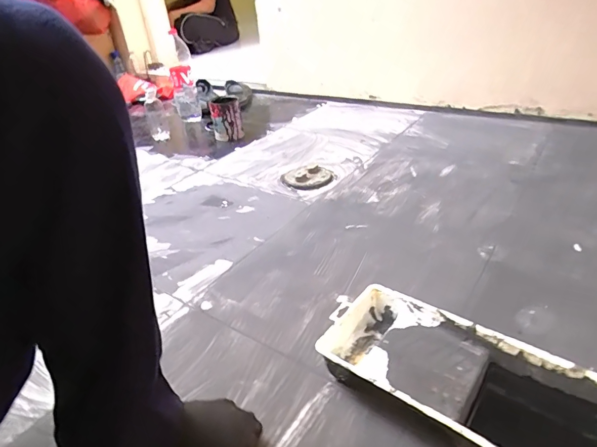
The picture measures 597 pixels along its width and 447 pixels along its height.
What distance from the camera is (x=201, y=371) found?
1.952 ft

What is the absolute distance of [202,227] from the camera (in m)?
0.971

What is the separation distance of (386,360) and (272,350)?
0.181 meters

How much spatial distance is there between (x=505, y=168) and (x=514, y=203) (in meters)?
0.200

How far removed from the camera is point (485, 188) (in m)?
1.034

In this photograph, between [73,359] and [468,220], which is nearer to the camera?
[73,359]

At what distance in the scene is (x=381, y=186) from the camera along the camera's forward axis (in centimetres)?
108.6

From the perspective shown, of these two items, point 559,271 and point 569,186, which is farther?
point 569,186

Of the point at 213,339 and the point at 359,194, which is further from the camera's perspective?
the point at 359,194

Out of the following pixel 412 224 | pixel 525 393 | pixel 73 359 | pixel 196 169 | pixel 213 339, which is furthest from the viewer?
pixel 196 169

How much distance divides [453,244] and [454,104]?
1.018 m

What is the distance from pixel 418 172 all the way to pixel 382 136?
0.308 meters

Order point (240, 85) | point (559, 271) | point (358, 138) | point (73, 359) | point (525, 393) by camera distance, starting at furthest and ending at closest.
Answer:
point (240, 85) > point (358, 138) > point (559, 271) > point (525, 393) > point (73, 359)

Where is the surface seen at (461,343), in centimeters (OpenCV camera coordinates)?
(22.7, 16.6, 56.2)

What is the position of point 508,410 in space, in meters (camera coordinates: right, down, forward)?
(0.297, 0.265, 0.572)

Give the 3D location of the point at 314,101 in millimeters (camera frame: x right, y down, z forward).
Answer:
(77, -572, 1893)

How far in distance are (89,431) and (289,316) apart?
0.329 m

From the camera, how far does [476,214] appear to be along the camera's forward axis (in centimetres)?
91.7

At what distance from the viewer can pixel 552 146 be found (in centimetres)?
118.3

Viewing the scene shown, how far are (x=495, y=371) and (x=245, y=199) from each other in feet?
2.336

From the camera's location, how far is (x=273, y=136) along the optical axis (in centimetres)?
151.8

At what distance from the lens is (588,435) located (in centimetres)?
51.0

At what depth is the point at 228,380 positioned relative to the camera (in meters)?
0.579
